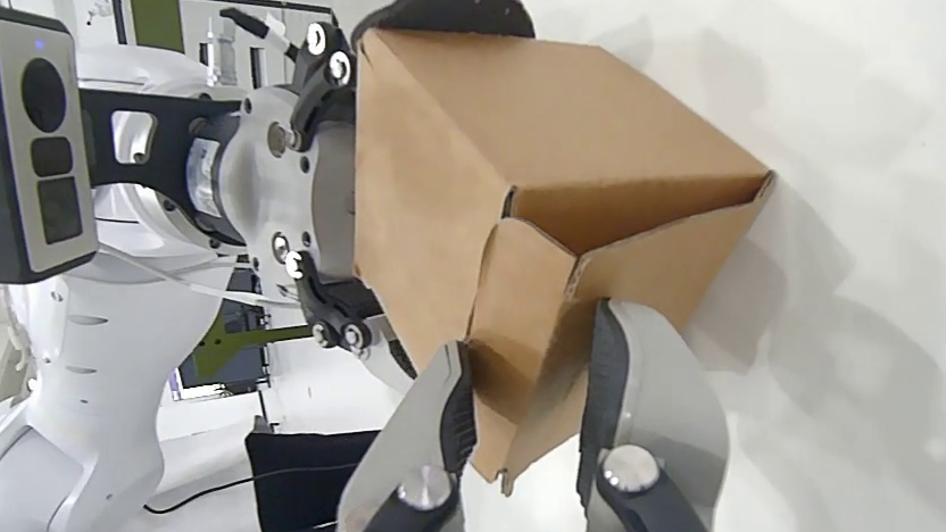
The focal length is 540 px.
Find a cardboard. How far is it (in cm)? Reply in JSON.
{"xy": [530, 182], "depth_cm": 10.3}
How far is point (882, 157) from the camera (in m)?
0.112
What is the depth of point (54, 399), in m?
0.321
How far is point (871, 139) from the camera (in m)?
0.113
